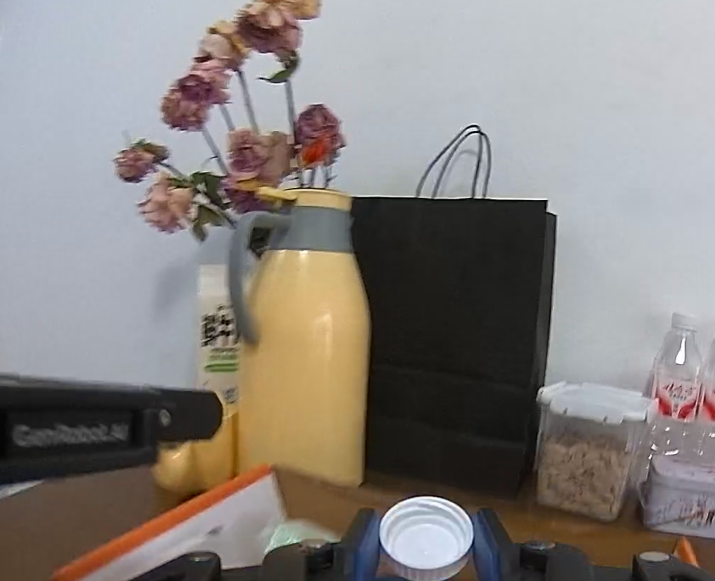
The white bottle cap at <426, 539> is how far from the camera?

Roughly 11.5 cm

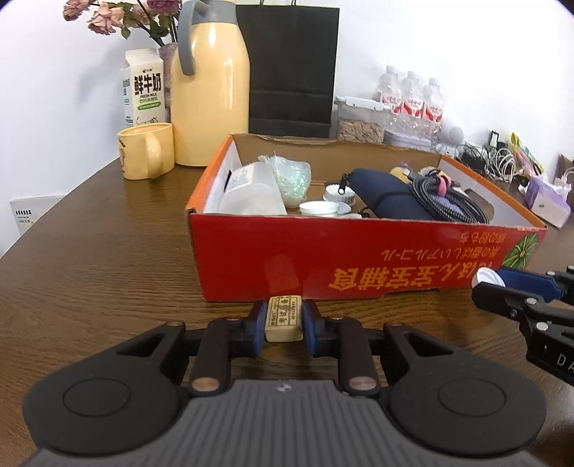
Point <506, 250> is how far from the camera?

Roughly 17.8 cm

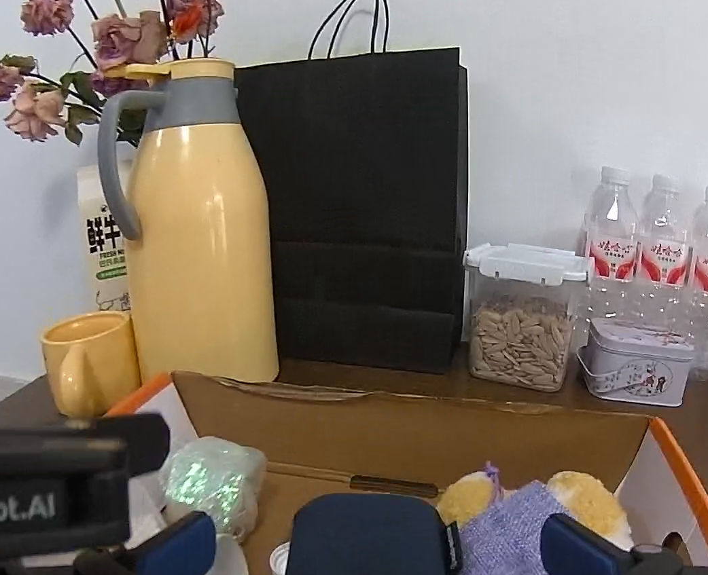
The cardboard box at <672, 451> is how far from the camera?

Roughly 22.3 cm

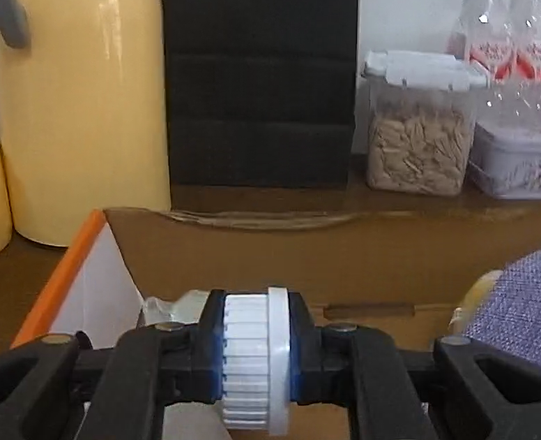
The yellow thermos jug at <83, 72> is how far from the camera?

Roughly 33.4 cm

